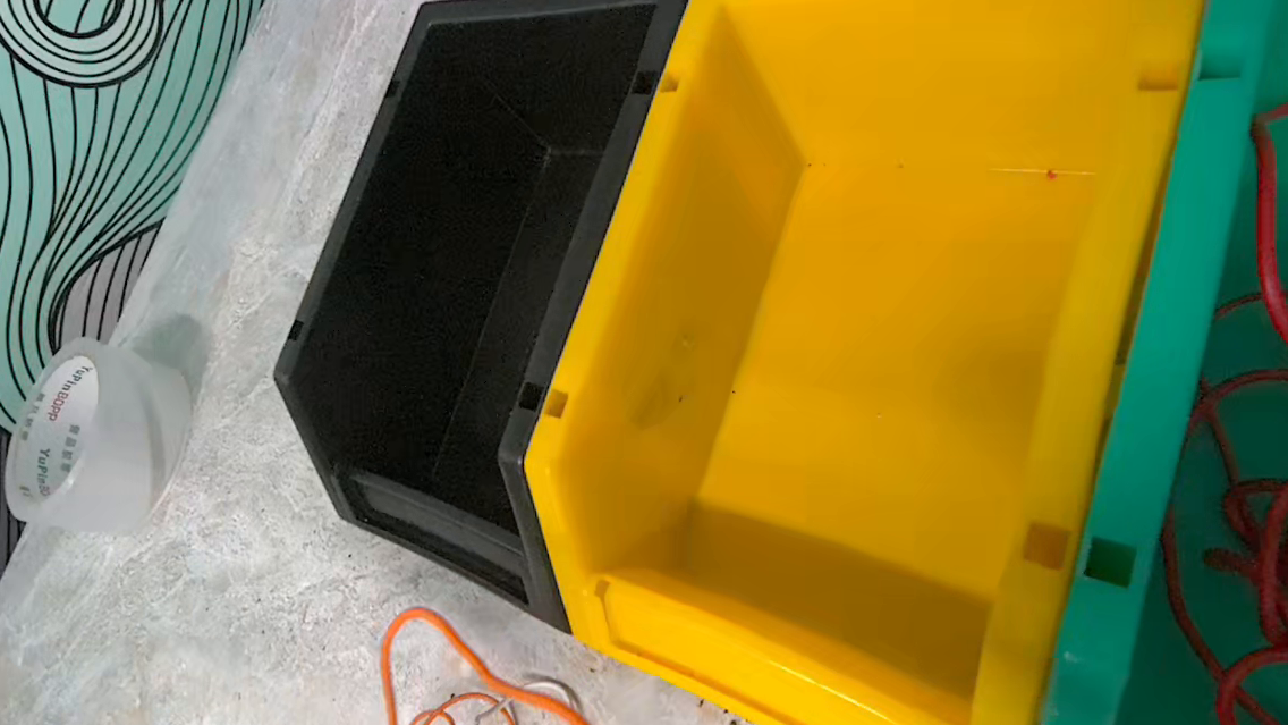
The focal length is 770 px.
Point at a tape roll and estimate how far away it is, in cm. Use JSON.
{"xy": [100, 438], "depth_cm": 39.3}
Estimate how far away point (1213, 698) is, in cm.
17.1
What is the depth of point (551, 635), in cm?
27.1
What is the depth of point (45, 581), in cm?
46.0
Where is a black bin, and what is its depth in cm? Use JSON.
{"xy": [424, 344], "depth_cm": 30.5}
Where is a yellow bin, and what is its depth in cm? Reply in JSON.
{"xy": [825, 410], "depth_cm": 24.0}
